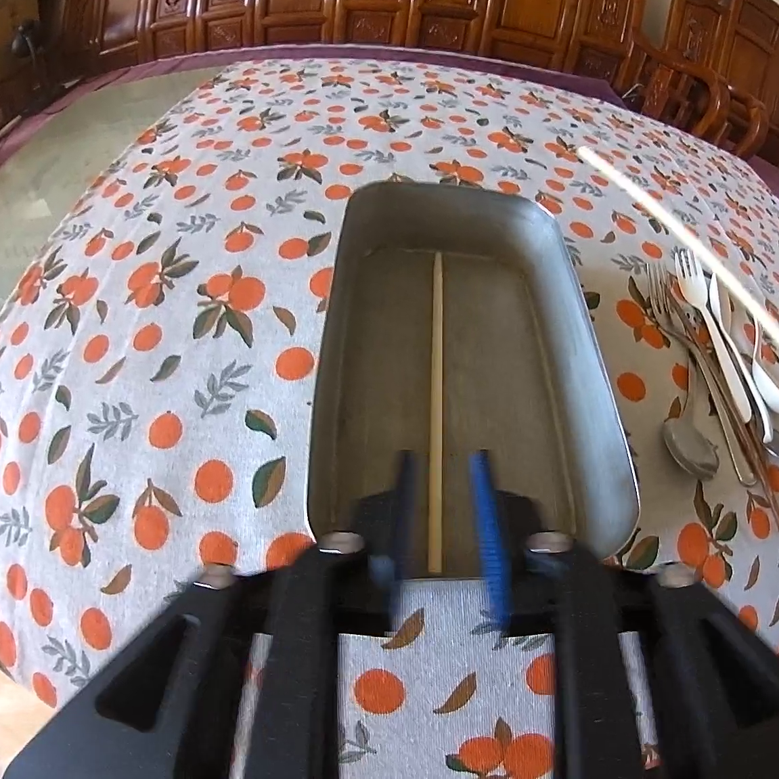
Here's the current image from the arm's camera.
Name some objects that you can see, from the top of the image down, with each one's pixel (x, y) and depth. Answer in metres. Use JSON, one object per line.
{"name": "carved wooden chair", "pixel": [689, 97], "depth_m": 0.701}
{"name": "white plastic fork", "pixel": [692, 281], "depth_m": 0.298}
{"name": "metal fork", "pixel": [661, 306], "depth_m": 0.285}
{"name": "metal tray", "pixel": [526, 381], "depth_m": 0.226}
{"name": "metal spoon", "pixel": [687, 445], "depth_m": 0.218}

